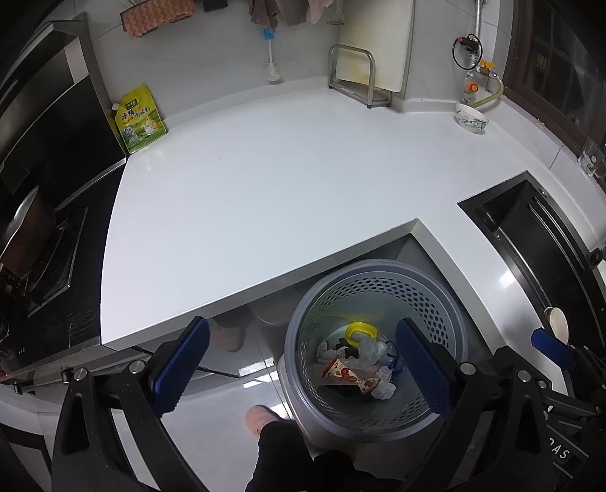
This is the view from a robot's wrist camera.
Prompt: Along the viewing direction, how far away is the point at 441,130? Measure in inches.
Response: 18.6 inches.

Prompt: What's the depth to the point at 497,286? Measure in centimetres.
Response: 23.5 centimetres.

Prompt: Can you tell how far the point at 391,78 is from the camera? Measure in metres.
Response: 0.407 metres.

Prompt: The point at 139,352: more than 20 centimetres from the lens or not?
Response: Yes.

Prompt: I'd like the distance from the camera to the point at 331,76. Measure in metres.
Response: 0.591 metres.

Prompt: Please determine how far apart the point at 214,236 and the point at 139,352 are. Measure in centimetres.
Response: 26.1 centimetres.

